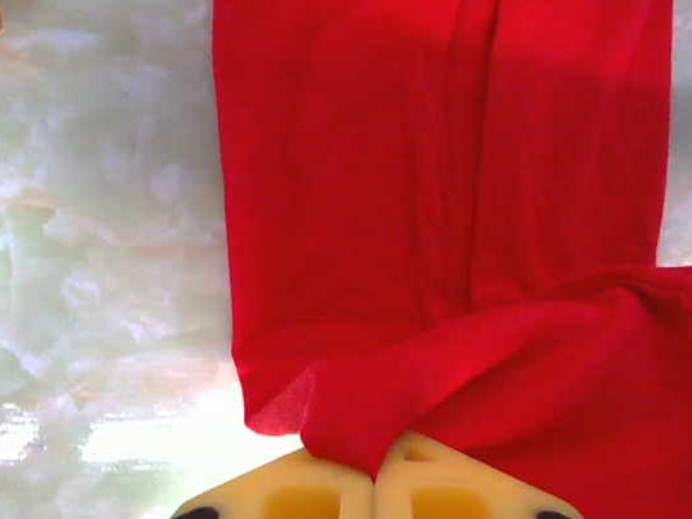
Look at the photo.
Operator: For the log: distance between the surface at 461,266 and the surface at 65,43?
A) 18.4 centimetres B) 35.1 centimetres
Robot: A) 18.4 centimetres
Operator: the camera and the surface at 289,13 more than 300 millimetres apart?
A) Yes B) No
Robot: B) No
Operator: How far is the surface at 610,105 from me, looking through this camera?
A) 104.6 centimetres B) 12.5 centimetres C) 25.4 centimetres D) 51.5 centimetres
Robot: C) 25.4 centimetres
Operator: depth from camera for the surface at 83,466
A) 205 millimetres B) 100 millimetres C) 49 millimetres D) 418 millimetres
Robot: A) 205 millimetres
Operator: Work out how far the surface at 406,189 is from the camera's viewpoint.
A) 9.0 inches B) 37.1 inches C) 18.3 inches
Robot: A) 9.0 inches
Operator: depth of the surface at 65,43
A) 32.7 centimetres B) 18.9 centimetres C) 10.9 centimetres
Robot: B) 18.9 centimetres
